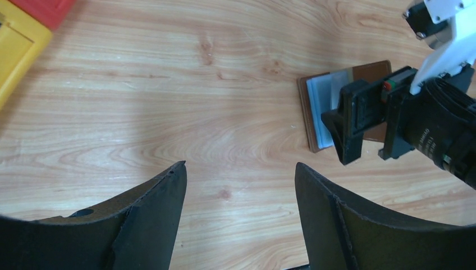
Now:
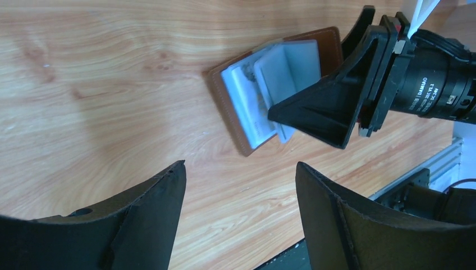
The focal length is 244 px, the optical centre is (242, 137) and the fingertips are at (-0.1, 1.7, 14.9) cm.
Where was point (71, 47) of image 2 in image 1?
[225, 46]
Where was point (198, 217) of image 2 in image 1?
[274, 194]
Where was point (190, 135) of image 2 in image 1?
[281, 124]
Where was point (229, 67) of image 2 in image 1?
[312, 80]
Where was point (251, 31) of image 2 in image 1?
[335, 58]
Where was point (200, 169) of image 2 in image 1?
[284, 154]
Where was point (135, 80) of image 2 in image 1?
[255, 75]
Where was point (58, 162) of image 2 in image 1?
[197, 118]
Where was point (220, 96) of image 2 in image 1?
[302, 101]
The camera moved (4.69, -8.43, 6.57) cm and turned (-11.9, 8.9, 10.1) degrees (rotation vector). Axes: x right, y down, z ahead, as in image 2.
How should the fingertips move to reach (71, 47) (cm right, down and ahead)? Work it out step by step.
Match in image 1: (225, 46)
Lens distortion: small
With the camera's turn undone = (225, 46) rotated by (11.9, -8.9, -10.1) degrees = (159, -13)
Shift in x = 159 - 71 = 88 px
Pixels from centre = 159 - 242 = -83 px
Depth = (focal length * move right - pixels from centre * move ahead) / shift = (244 * 4.69 - (-83) * 6.57) / 88 = (1144.36 - (-545.31)) / 88 = 1689.67 / 88 = 19.2 cm
Right of the camera ~ -13.7 cm
Down from the camera ~ -7.1 cm
From the fingertips = (right, down, depth) - fingertips = (-13.7, -7.1, 19.2) - (-0.1, 1.7, 14.9) = (-13.6, -8.8, 4.3) cm
Between the fingers? no
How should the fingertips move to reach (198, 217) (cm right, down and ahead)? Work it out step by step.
Match in image 1: (274, 194)
Lens distortion: small
With the camera's turn undone = (274, 194) rotated by (11.9, -8.9, -10.1) degrees = (240, 139)
Shift in y = 139 - 217 = -78 px
Pixels from centre = 139 - 137 = 2 px
Depth = (focal length * move down - pixels from centre * move ahead) / shift = (244 * (-8.43) - 2 * 6.57) / (-78) = (-2056.92 - 13.14) / (-78) = -2070.06 / (-78) = 26.5 cm
Right of the camera = (x - centre x) * depth / focal length = (198 - 242) * 26.5 / 244 = -4.8 cm
Down from the camera = (y - centre y) * depth / focal length = (217 - 137) * 26.5 / 244 = 8.7 cm
From the fingertips = (right, down, depth) - fingertips = (-4.8, 8.7, 26.5) - (-0.1, 1.7, 14.9) = (-4.7, 7.0, 11.6) cm
Between the fingers? no
